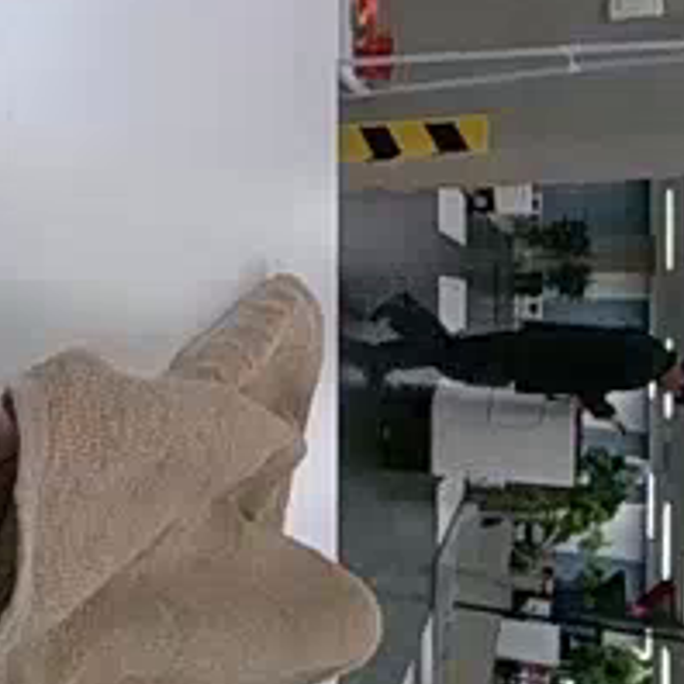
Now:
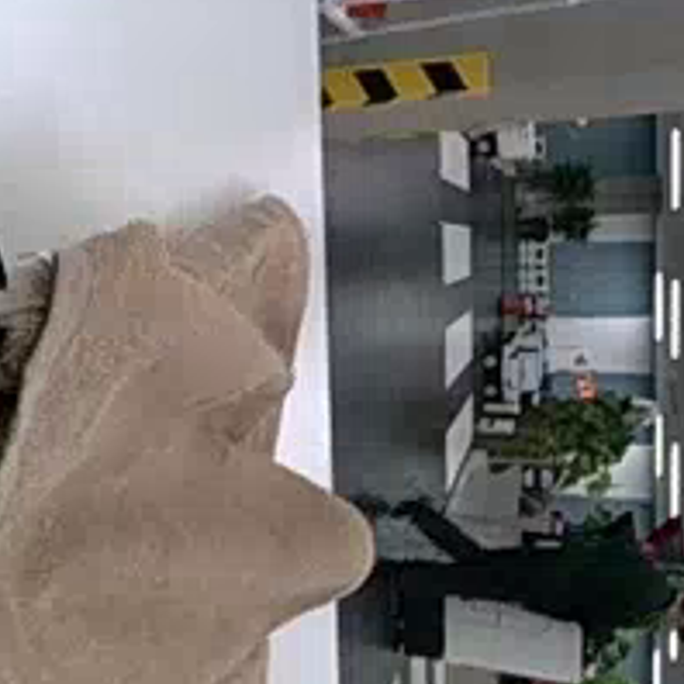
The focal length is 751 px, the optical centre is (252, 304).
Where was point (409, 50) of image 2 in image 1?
[413, 110]
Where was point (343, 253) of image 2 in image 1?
[347, 305]
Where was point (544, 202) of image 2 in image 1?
[540, 258]
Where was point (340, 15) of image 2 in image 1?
[348, 75]
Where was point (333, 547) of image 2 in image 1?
[340, 620]
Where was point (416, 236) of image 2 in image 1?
[414, 290]
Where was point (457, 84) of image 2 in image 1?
[459, 144]
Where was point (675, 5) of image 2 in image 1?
[673, 77]
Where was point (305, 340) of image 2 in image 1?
[318, 403]
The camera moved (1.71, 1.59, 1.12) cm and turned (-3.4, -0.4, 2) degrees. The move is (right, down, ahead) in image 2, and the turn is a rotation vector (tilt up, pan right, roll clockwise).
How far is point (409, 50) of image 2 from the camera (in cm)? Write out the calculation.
In image 1: (413, 110)
Lens distortion: small
Corrected for the turn = (413, 110) rotated by (3.4, 0.4, -2) degrees = (414, 56)
Parallax in y = 56 - 50 = 6 px, too small to triangulate
Depth by eye ≈ 205.8 cm
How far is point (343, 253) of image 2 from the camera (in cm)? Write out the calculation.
In image 1: (347, 305)
Lens distortion: small
Corrected for the turn = (347, 305) rotated by (3.4, 0.4, -2) degrees = (352, 257)
Parallax in x = 352 - 343 = 9 px, too small to triangulate
Depth by eye ≈ 368.0 cm
